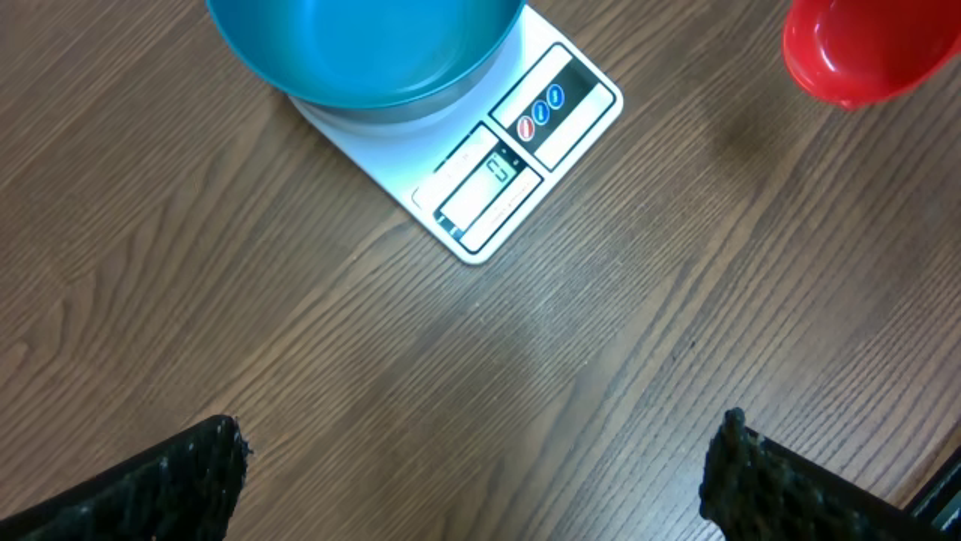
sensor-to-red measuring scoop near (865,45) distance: 8.7 inches.
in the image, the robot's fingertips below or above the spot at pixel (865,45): Below.
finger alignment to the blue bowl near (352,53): 3.2 inches left, then 2.4 inches up.
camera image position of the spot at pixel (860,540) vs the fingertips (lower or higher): Lower.
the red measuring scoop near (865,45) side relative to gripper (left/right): Right.
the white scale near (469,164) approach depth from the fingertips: 9.4 inches.
